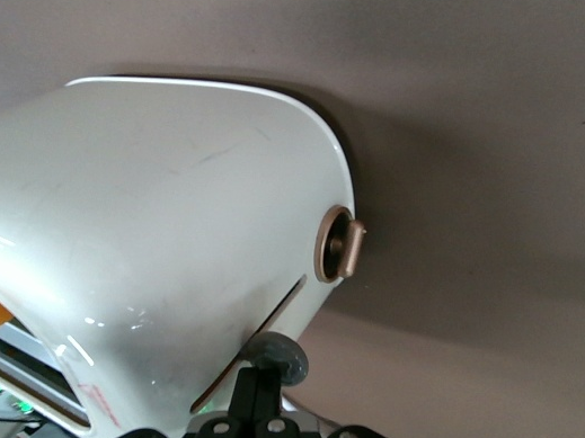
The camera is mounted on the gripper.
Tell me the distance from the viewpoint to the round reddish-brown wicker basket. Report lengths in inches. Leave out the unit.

Not in this picture

